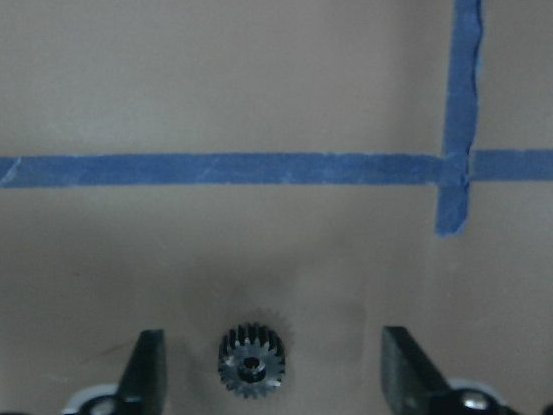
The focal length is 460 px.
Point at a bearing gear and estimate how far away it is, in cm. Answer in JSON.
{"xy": [251, 363], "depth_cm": 15.4}
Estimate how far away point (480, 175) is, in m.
0.14
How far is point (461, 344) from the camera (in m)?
0.16
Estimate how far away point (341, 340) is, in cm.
15.7
